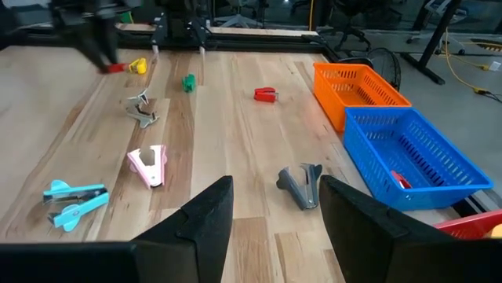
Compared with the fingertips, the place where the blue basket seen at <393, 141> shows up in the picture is higher.
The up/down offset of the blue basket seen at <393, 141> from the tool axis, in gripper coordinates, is 0.083m down.
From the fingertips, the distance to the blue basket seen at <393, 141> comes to 0.353m.
